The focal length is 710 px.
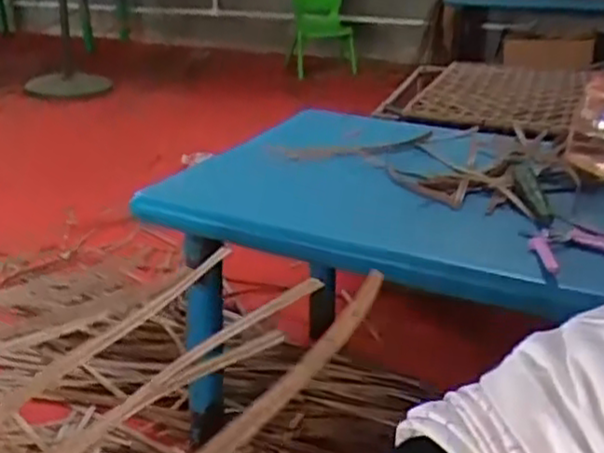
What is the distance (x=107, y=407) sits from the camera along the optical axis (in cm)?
136.0

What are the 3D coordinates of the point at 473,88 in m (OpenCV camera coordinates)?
(0.309, -0.249, 1.283)

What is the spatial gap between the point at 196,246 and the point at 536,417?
0.761 metres

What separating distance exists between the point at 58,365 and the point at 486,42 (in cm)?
123.3

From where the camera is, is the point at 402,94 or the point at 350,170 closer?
the point at 350,170

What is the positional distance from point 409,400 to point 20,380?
765mm

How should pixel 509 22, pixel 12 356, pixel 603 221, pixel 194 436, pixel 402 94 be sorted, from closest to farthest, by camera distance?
pixel 603 221, pixel 194 436, pixel 402 94, pixel 12 356, pixel 509 22

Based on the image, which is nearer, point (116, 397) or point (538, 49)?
point (116, 397)

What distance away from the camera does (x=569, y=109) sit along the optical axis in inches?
47.66

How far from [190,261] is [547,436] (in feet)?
2.607

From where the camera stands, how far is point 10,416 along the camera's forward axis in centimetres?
133.3

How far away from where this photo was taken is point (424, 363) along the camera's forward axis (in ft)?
4.696

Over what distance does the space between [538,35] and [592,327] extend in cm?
149.4

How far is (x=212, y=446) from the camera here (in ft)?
1.130

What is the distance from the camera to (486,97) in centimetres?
124.7

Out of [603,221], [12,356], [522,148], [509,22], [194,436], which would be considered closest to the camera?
[603,221]

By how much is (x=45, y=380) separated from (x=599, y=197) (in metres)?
1.060

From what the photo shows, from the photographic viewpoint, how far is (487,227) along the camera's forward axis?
2.884 ft

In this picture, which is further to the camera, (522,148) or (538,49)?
(538,49)

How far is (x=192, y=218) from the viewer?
97.8 centimetres

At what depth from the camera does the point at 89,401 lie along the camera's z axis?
136.7 centimetres

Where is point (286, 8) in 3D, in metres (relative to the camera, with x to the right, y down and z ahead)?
(-0.051, -0.723, 2.375)

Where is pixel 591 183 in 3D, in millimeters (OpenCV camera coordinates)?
(385, -58, 949)
